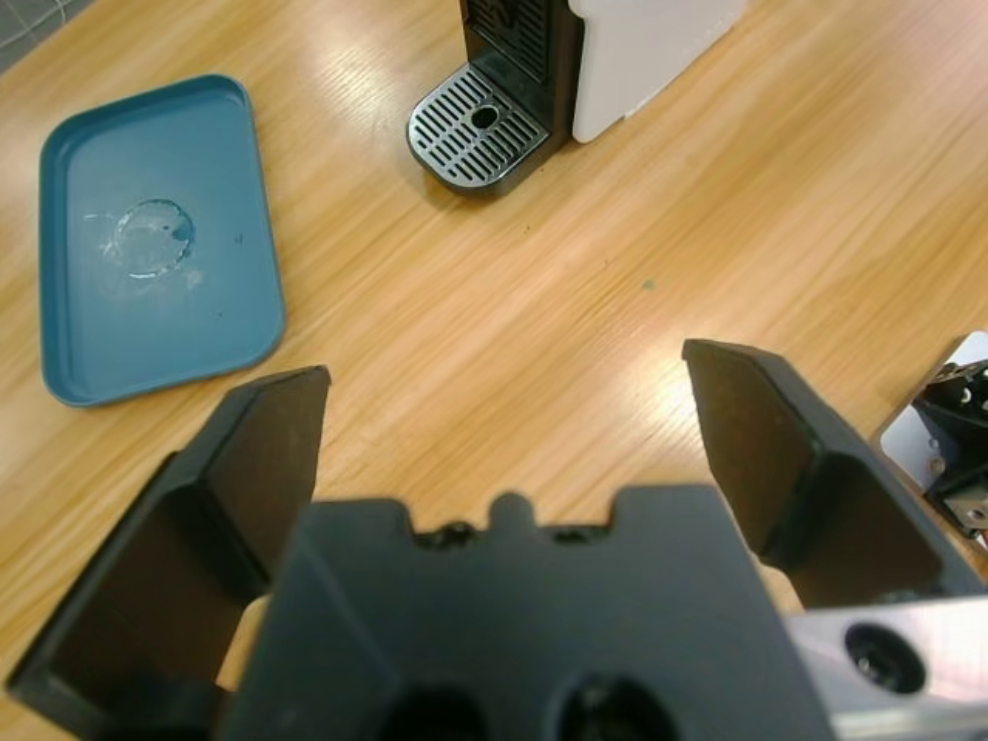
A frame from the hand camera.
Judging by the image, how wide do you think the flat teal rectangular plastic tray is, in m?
Around 0.170m across.
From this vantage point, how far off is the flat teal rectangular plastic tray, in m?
Roughly 0.331m from the viewpoint.
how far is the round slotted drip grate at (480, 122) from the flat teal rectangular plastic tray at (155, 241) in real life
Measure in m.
Straight line: 0.250m.
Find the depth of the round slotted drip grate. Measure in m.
About 0.312m.
